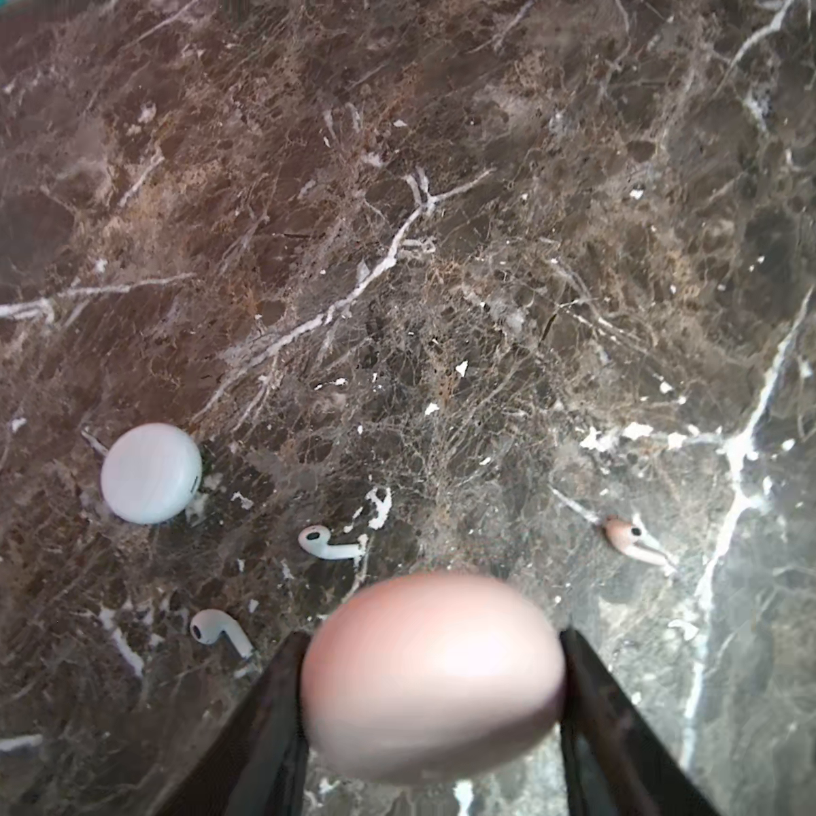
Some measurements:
Which direction, left or right, would you tug the pink earbud at column 631, row 540 to get it nearer the middle of the image? -> left
Suppose the pink earbud at column 631, row 540 gets bumped leftward in the photo. Does that move it toward the centre? -> yes
